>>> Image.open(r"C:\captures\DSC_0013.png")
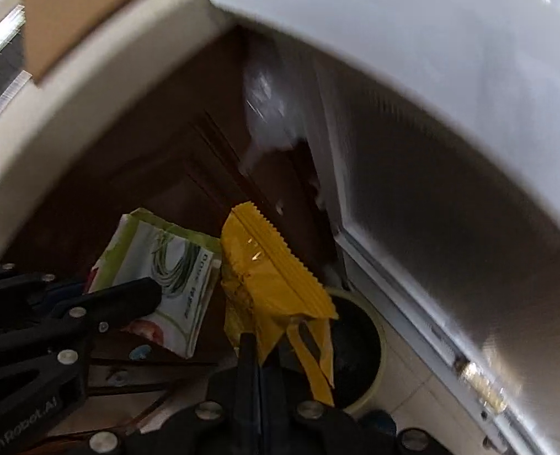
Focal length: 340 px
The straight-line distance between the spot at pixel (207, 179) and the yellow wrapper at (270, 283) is 20.7 centimeters.
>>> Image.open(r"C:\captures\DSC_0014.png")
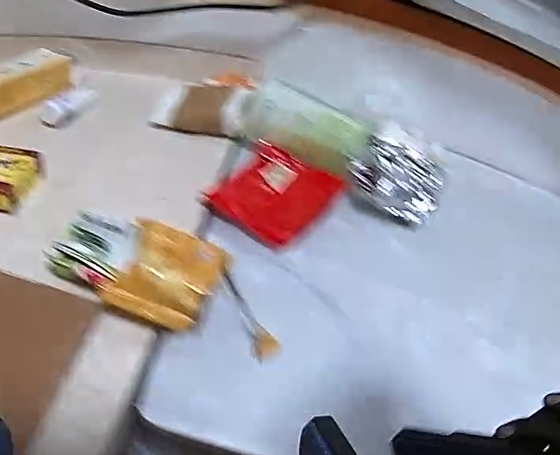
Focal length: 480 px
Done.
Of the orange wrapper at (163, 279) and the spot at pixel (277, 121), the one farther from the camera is the spot at pixel (277, 121).
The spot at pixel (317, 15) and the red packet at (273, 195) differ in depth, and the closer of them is the red packet at (273, 195).
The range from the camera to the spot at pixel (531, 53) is 46.5 centimeters.
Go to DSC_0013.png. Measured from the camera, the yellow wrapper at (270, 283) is 11.3 centimeters away.
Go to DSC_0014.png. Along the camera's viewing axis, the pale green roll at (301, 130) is 43.2 centimeters out.
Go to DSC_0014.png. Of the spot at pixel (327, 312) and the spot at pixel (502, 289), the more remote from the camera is the spot at pixel (502, 289).
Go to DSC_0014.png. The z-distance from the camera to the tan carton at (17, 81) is 44.3 centimeters.
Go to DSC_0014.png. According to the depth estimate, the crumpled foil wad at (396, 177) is 40.9 centimeters from the camera.
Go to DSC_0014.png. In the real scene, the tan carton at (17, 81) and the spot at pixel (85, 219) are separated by 22.9 centimeters, point to point.
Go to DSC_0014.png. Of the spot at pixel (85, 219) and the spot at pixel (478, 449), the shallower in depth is the spot at pixel (478, 449).
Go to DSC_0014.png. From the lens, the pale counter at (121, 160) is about 42.2 centimeters away.
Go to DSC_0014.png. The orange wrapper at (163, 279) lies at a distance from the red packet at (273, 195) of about 15.3 centimeters.
